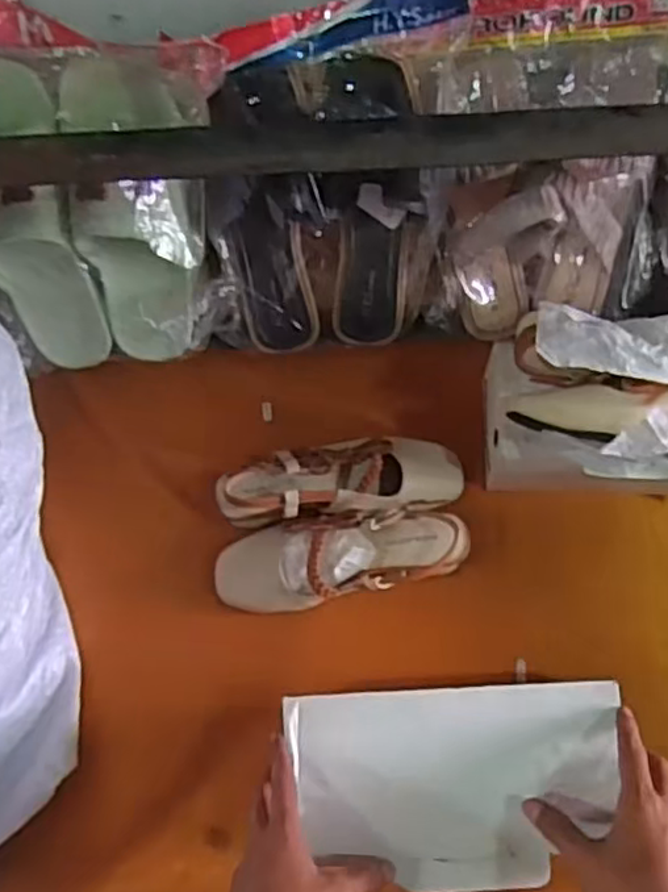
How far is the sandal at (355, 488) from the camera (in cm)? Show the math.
Edge pixels: (214, 494), (462, 468)
Physical size: about 23.6 cm
Size in pixels = sqrt((462 - 214)^2 + (494 - 468)^2) = 249 px
Focal length: about 770 px
Depth = focal length * physical size / size in pixels = 770 * 23.6 / 249 = 73.0 cm
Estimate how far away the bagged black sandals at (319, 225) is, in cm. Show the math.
Edge pixels: (298, 61), (298, 351)
Physical size: about 24.1 cm
Size in pixels = 351 - 61 = 290 px
Depth = focal length * physical size / size in pixels = 770 * 24.1 / 290 = 64.0 cm
